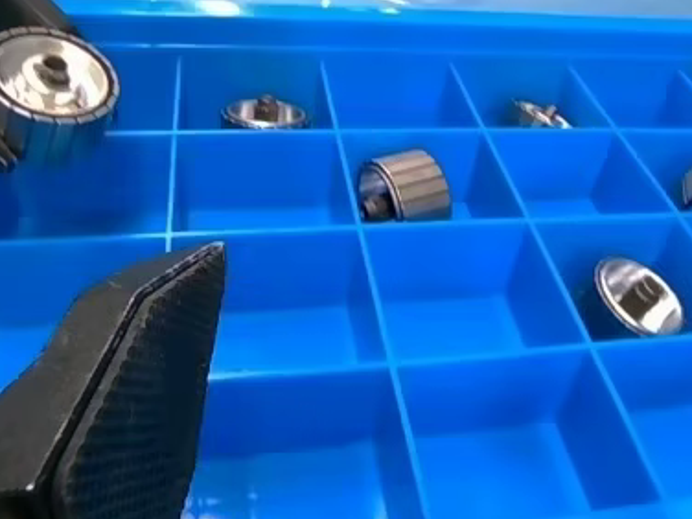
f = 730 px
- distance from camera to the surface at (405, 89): 29.0 centimetres
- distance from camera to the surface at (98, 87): 20.5 centimetres
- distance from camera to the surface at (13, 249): 19.9 centimetres
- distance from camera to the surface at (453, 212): 26.6 centimetres
